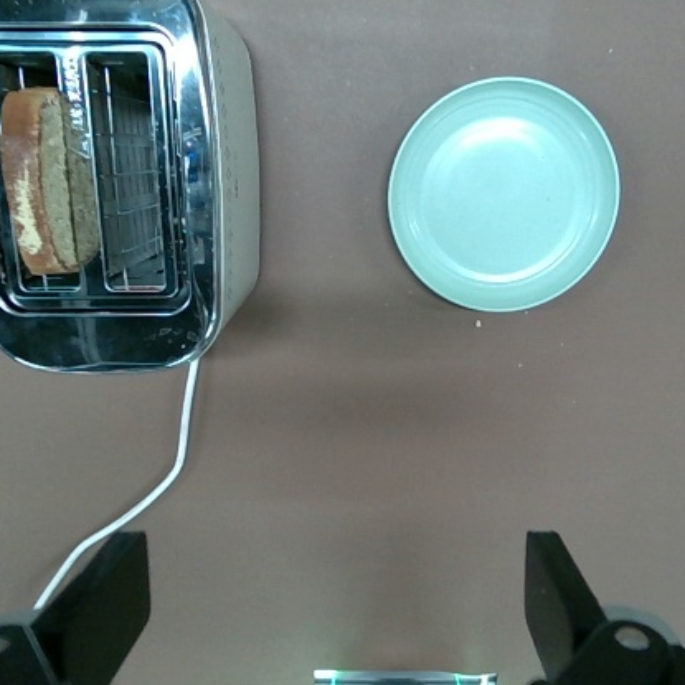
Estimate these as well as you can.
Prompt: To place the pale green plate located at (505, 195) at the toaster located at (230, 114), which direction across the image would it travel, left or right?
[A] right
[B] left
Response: [B]

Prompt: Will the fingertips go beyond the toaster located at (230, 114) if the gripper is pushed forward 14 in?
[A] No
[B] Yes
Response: [B]

